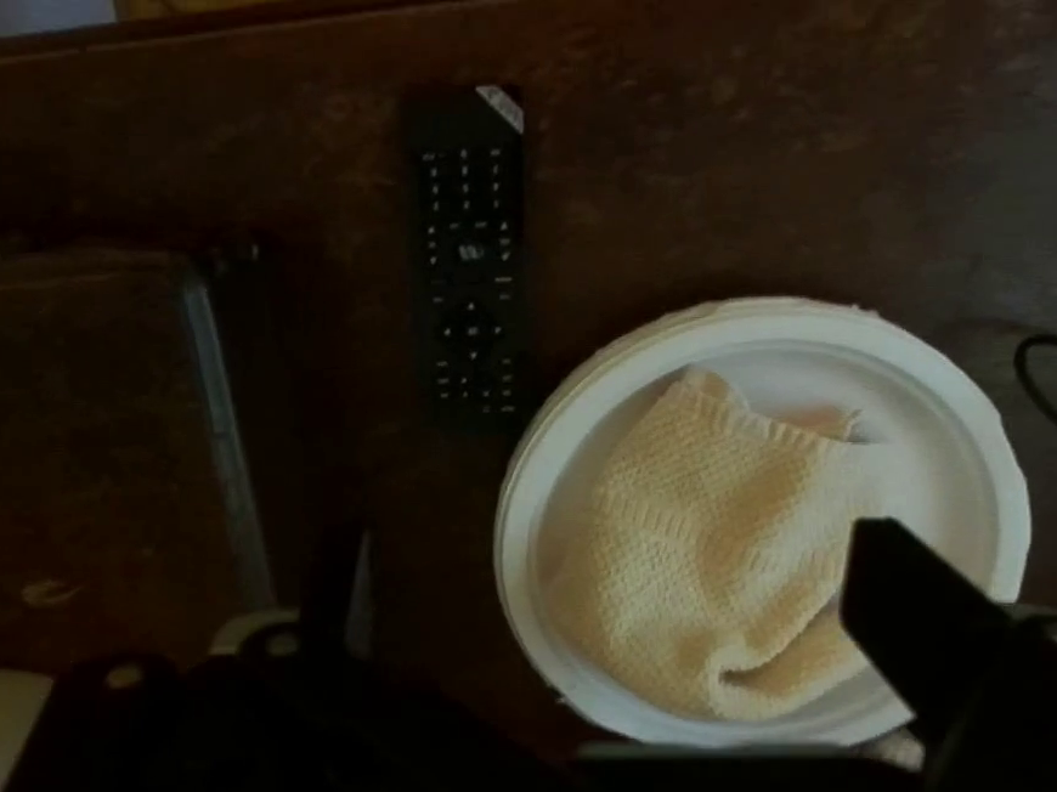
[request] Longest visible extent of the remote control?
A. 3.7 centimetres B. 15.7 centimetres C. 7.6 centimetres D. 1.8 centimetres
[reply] B
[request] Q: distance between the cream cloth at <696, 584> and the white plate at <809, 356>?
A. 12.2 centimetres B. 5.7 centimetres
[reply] A
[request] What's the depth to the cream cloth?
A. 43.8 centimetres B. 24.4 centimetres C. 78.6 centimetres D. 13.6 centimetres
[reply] A
